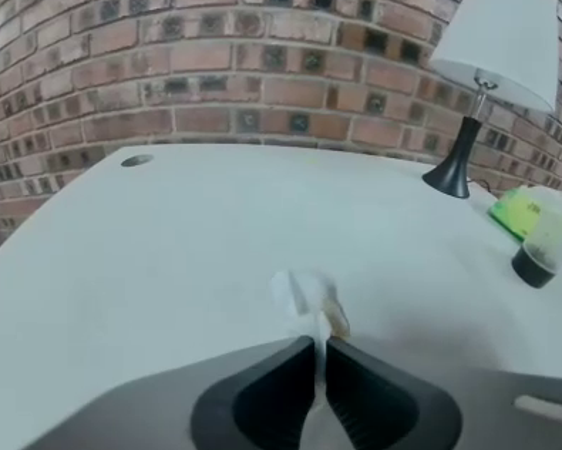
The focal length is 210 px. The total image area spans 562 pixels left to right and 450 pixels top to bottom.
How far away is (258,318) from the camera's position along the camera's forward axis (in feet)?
0.43

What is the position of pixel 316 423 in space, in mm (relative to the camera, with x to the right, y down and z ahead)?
(16, 114, 95)

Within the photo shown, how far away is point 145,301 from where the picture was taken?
0.14 meters

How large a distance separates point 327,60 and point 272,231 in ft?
1.16

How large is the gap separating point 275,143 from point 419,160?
1.151 ft

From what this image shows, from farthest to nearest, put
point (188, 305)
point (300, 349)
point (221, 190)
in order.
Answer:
1. point (221, 190)
2. point (188, 305)
3. point (300, 349)

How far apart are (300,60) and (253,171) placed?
0.24 m

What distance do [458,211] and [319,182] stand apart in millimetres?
220

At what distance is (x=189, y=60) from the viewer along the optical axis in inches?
13.26

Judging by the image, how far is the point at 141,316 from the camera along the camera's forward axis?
0.13 m

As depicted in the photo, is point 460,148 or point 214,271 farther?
point 460,148

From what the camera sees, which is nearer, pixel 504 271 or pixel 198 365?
pixel 198 365

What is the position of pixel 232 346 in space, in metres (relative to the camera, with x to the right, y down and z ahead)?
(-0.030, 0.071, 0.117)

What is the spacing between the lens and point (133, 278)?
0.504 feet

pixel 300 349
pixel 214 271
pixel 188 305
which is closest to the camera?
pixel 300 349

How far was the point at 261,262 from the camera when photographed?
17.2 centimetres

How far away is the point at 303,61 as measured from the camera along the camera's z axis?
1.122 ft

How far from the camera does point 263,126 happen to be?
0.42 metres

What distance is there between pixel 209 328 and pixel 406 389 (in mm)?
114

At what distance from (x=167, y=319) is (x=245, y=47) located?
0.43 m

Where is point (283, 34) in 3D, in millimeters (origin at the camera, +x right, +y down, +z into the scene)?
(-7, -339, 314)

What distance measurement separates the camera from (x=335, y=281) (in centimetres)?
15.6

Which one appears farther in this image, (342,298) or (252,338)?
(342,298)
